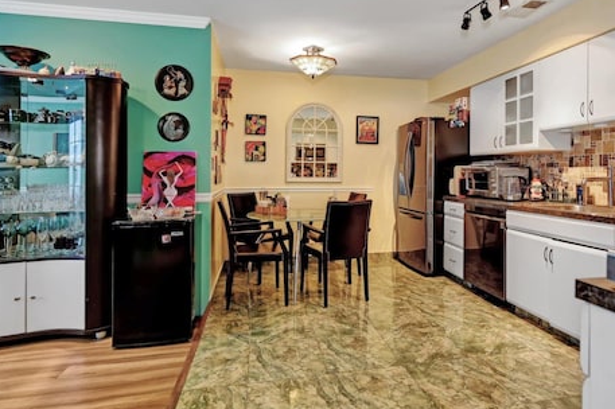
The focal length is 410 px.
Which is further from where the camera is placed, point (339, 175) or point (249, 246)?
point (339, 175)

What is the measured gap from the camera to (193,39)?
345 centimetres

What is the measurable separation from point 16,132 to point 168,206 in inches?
47.8

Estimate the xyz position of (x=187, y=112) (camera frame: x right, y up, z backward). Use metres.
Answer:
(-1.00, 0.78, -3.46)

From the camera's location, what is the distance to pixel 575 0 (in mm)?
2871

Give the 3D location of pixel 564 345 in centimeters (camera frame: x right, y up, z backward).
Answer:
(181, -98, -279)

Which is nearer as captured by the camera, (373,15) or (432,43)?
(373,15)

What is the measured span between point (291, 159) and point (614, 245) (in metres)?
3.83

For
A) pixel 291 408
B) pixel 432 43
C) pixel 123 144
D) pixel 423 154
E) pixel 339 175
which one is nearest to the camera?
pixel 291 408

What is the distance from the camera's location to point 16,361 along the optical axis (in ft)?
9.22

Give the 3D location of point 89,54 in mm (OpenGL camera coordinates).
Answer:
(-1736, 1209, -3317)

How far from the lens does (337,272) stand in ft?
16.0

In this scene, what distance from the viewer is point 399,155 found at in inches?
215

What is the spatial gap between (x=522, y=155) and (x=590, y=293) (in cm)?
379

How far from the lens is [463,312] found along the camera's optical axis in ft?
11.3

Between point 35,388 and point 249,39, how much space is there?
3233 millimetres

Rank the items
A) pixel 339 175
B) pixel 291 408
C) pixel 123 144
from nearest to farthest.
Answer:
pixel 291 408
pixel 123 144
pixel 339 175

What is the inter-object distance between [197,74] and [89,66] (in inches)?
32.2

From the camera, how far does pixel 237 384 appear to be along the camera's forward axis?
2415 millimetres

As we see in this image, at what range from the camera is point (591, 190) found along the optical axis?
128 inches

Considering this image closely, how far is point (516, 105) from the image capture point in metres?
3.72

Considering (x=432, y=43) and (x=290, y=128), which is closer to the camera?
(x=432, y=43)

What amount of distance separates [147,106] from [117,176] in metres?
0.65
